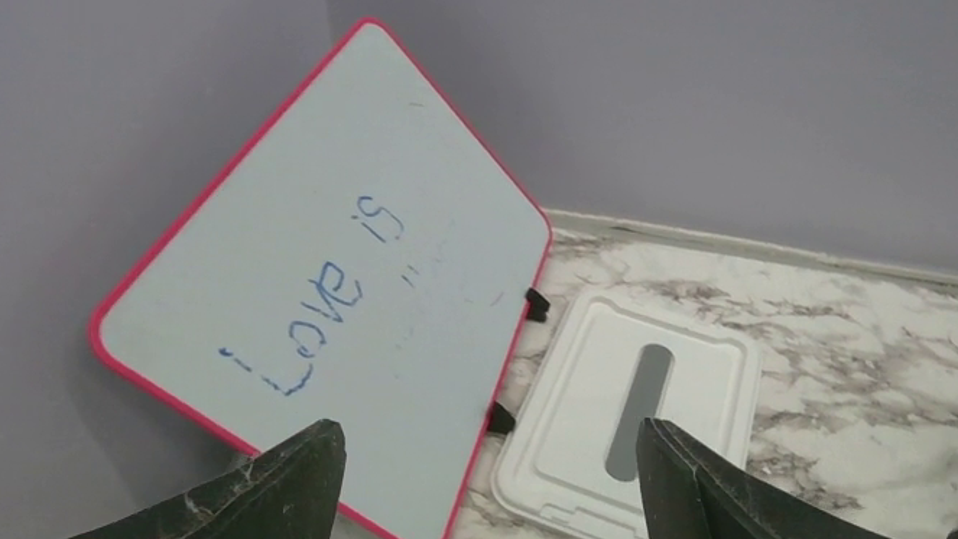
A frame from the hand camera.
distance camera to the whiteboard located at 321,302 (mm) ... 474
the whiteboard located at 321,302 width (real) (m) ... 0.292
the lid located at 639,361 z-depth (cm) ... 64.7
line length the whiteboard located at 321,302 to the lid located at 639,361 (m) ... 0.326
